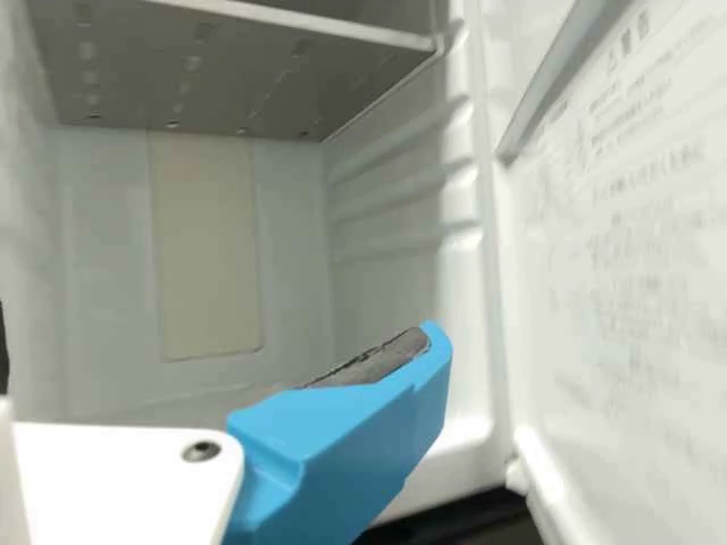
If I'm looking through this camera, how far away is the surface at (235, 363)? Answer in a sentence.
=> I'd estimate 54.2 centimetres.
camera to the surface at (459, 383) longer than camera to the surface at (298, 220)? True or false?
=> False.
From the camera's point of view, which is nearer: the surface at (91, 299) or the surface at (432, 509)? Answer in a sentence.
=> Pretty sure it's the surface at (432, 509).
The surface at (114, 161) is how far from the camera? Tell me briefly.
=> Around 49.3 centimetres.
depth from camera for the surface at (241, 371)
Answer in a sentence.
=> It's about 54.5 centimetres away.
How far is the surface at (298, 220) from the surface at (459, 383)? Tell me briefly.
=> Roughly 27.1 centimetres.
